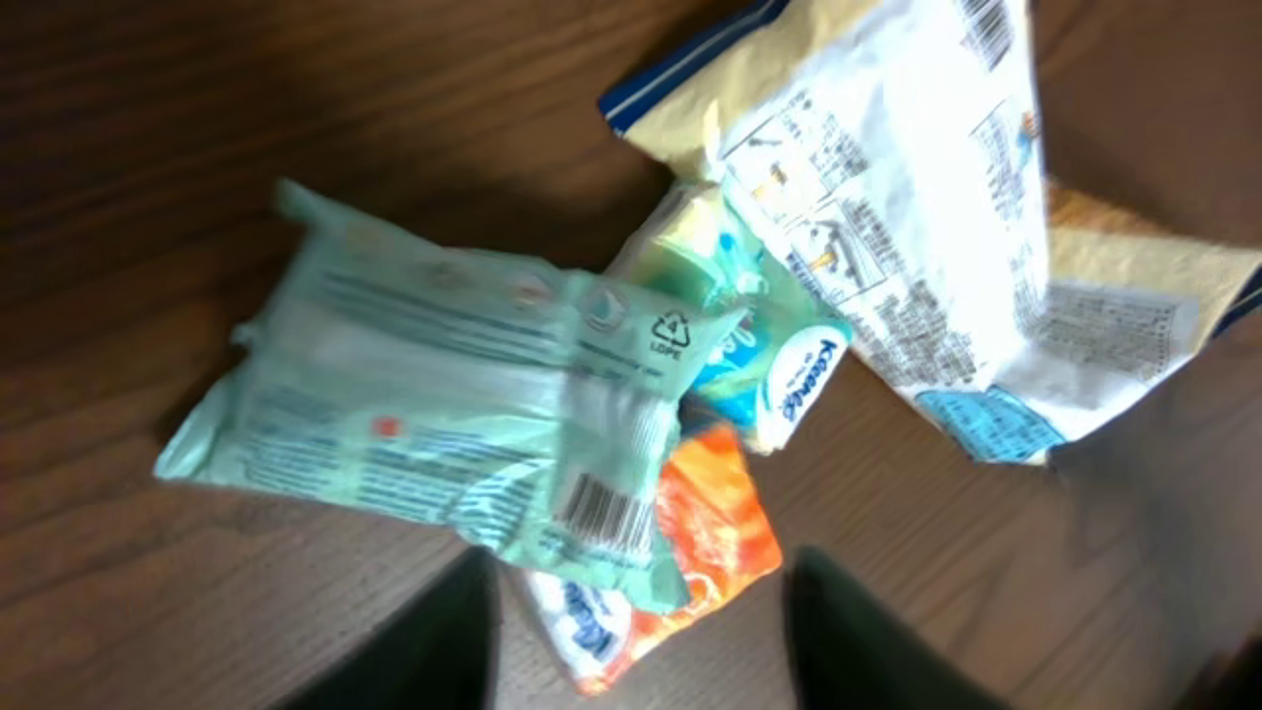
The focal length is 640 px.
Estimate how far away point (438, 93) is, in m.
0.178
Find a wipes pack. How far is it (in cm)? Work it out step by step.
Pixel: (860, 95)
Opposite edges: (825, 303), (1032, 81)
Size in pixels = √((1032 - 825)² + (303 - 81)²) = 304 px
Real size ≈ 8.9 cm
Distance = focal length × real size / size in pixels = 640 × 8.9 / 304 = 18.7 cm
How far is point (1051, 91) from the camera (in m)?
0.300
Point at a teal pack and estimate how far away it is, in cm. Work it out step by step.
Pixel: (454, 393)
Opposite edges: (236, 334), (670, 451)
Size in pixels = √((670 - 236)² + (451 - 334)²) = 449 px
Real size ≈ 9.9 cm
Distance = focal length × real size / size in pixels = 640 × 9.9 / 449 = 14.1 cm
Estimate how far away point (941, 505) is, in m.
0.271
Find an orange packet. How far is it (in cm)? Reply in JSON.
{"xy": [712, 519], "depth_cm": 18.5}
